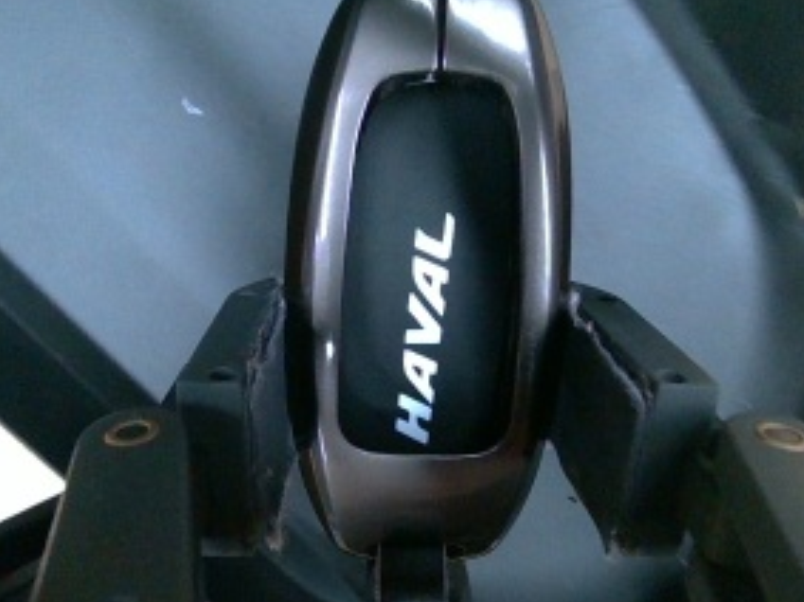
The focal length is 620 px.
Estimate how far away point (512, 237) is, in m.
0.078
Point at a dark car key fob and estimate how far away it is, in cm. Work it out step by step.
Location: (424, 262)
Edge pixels: (288, 298), (563, 298)
Apparent size = 563 - 288 = 275 px
True size ~ 3.6 cm
Depth = focal length * true size / apparent size = 620 * 3.6 / 275 = 8.1 cm
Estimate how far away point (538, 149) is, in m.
0.076
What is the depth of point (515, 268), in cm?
7.8
